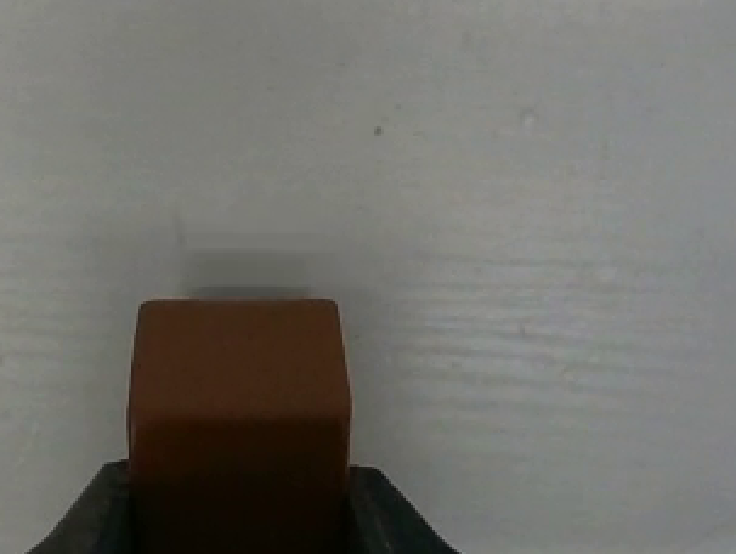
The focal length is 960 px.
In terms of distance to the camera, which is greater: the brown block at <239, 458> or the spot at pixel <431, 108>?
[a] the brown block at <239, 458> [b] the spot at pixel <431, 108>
b
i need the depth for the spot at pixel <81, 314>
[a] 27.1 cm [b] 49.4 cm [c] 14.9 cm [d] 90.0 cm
c
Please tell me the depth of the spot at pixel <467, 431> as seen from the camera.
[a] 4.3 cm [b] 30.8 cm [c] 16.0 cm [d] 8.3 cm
c
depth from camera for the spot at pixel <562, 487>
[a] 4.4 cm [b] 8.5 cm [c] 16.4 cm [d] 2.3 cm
c
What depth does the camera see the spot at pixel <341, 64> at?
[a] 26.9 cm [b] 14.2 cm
b
